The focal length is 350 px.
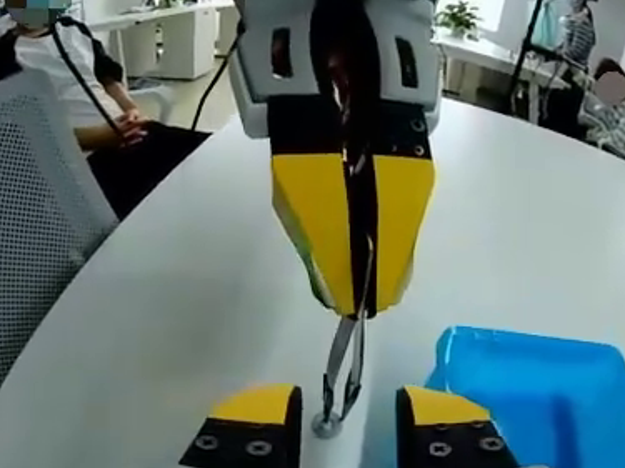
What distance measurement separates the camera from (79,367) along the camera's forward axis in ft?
0.55

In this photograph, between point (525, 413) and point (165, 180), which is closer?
point (525, 413)

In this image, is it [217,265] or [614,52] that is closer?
[217,265]

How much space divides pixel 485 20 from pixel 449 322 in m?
4.16

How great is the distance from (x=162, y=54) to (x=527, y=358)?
12.325 ft

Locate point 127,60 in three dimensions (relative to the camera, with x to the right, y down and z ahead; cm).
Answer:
(-199.5, -178.4, 301.3)

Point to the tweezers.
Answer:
(342,365)

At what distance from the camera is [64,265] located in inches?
9.14

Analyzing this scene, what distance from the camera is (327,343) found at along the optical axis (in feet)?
0.68

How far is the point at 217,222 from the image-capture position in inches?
11.25

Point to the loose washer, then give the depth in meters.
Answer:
[325, 427], 0.163 meters

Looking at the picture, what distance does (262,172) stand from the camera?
0.35m

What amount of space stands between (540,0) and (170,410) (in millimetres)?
2026

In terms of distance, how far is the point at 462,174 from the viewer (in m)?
0.40

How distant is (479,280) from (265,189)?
0.21m

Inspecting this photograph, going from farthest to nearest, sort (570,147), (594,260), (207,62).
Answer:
(207,62), (570,147), (594,260)

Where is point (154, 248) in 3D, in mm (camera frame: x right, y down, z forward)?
(-123, 12, 254)

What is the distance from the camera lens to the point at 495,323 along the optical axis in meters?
0.22

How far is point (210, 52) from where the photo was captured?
3125mm
